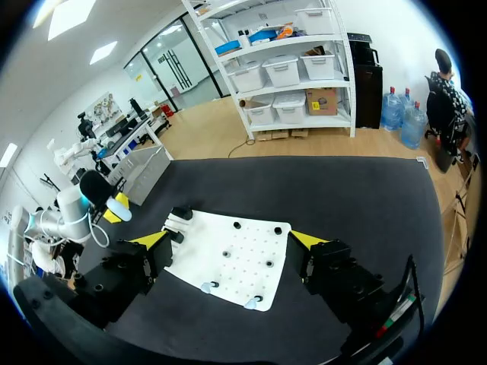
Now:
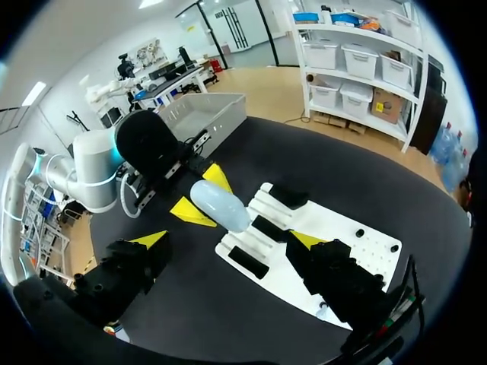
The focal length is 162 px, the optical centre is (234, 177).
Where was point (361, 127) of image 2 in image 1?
[303, 131]
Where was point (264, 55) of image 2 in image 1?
[208, 90]
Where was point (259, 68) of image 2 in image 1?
[206, 104]
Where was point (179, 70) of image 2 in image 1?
[131, 124]
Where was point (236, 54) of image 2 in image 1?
[184, 94]
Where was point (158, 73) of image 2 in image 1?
[113, 130]
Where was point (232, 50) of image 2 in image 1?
[180, 91]
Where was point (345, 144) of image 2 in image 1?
[236, 160]
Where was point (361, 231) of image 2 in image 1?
[237, 223]
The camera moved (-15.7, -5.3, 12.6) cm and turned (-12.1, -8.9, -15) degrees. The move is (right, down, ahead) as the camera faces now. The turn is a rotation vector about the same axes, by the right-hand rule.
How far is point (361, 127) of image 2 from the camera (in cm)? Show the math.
Same point in image 1: (303, 131)
Lens distortion: too large to triangulate
Depth ~ 113.7 cm
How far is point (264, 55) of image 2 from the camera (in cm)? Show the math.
Same point in image 1: (208, 90)
Lens distortion: too large to triangulate
Depth ~ 288.0 cm
